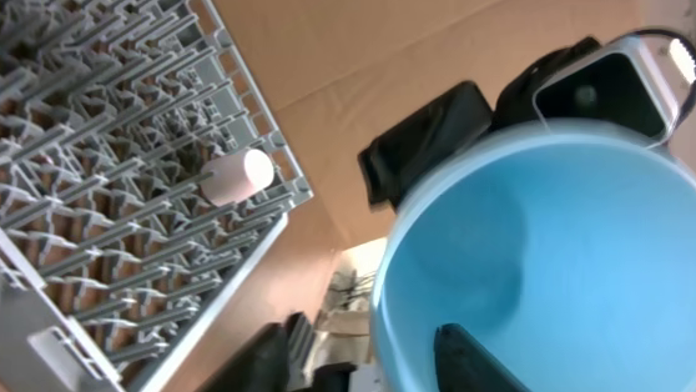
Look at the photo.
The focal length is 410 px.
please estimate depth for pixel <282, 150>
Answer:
29.5 inches
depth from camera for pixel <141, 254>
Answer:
19.3 inches
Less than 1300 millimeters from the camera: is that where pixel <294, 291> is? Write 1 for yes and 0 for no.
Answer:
1
